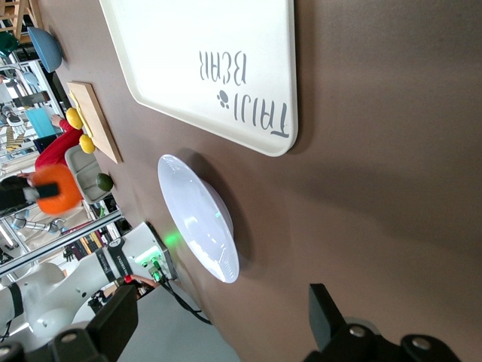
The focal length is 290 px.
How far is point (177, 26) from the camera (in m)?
0.314
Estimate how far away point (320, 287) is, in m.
0.141
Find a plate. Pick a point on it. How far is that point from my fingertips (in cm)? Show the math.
Where the fingertips would meet: at (223, 288), depth ~ 16.4 cm
Plate: at (199, 219), depth ~ 50.3 cm
Forward = object depth - fingertip depth = 50.3 - 16.4 = 33.9 cm
Right of the fingertips ~ -6.4 cm
Down from the fingertips ~ 0.4 cm
Total distance = sqrt(forward**2 + right**2 + down**2) = sqrt(33.9**2 + (-6.4)**2 + 0.4**2) = 34.5 cm
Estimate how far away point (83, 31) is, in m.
0.628
